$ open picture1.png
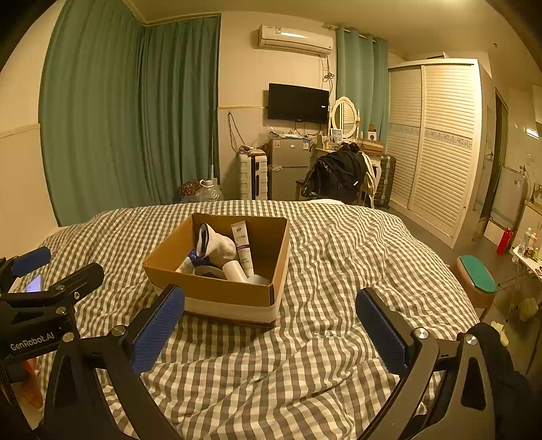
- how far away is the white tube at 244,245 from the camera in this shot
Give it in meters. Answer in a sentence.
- Along the camera's viewing axis, the white tube at 244,245 is 0.425 m out.
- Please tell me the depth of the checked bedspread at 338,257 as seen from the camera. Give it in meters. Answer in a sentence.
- The camera is separated from the checked bedspread at 338,257 by 0.483 m.
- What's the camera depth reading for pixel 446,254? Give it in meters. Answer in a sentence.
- The depth at pixel 446,254 is 1.568 m.
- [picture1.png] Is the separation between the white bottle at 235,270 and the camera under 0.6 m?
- Yes.
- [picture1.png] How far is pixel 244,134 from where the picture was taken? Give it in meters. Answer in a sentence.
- Along the camera's viewing axis, pixel 244,134 is 2.235 m out.
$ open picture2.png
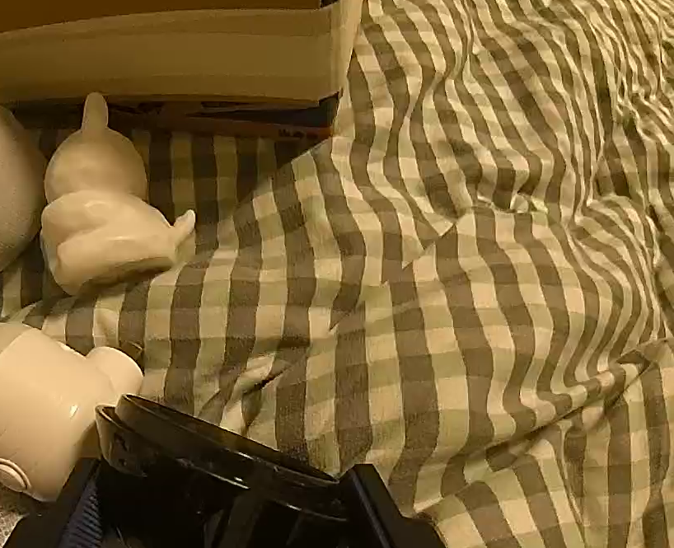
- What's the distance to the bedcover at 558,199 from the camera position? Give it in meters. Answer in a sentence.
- Judging by eye, the bedcover at 558,199 is 0.241 m from the camera.
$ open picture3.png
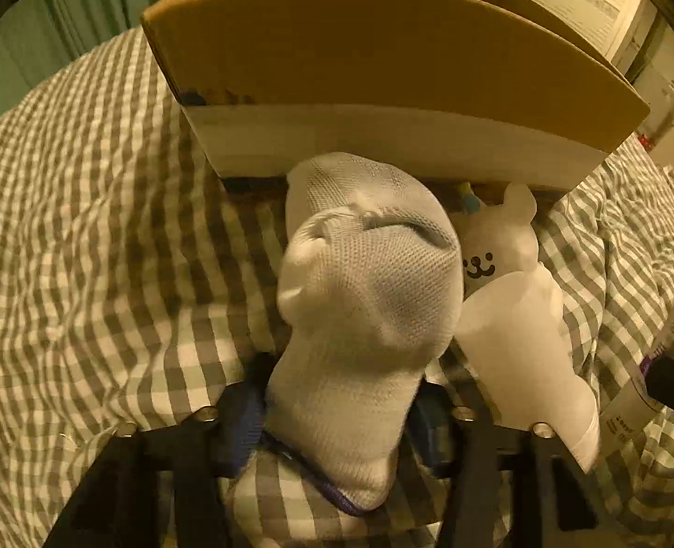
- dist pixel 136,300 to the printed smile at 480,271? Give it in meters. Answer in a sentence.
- Taking depth into account, pixel 136,300 and the printed smile at 480,271 are 0.166 m apart.
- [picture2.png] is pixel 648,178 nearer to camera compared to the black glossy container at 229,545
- No.
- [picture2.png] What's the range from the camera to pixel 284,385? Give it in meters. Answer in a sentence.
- The image puts pixel 284,385 at a depth of 0.146 m.
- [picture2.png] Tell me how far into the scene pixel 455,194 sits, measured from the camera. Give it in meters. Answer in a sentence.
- In camera coordinates, pixel 455,194 has a depth of 0.220 m.
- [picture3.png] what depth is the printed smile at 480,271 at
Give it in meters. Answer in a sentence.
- The printed smile at 480,271 is at a depth of 0.112 m.
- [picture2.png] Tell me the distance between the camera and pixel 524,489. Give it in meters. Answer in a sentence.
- Pixel 524,489 sits 0.128 m from the camera.
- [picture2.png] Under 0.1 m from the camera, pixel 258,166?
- No.
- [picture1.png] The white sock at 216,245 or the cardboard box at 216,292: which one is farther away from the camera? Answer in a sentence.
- Of the two, the white sock at 216,245 and the cardboard box at 216,292, the farther is the white sock.
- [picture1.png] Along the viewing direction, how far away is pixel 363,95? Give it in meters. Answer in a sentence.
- The image puts pixel 363,95 at a depth of 2.204 m.
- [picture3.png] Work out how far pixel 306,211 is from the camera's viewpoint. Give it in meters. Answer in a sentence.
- The z-distance from the camera to pixel 306,211 is 0.076 m.
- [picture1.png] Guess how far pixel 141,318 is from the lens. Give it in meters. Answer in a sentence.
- The z-distance from the camera to pixel 141,318 is 0.078 m.
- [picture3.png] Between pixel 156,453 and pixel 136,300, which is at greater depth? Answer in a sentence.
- Of pixel 156,453 and pixel 136,300, the one farther from the camera is pixel 136,300.
